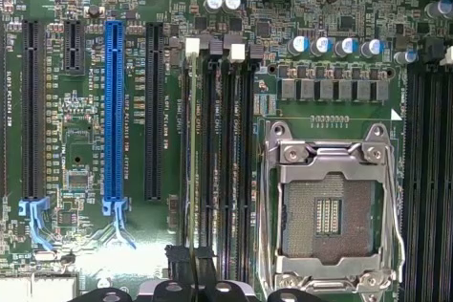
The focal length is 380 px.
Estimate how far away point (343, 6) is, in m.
0.205
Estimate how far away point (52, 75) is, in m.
0.196
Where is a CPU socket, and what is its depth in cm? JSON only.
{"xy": [335, 241], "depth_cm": 20.6}
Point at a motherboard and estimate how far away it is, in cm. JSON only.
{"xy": [109, 106], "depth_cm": 19.4}
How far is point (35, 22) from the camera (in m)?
0.188
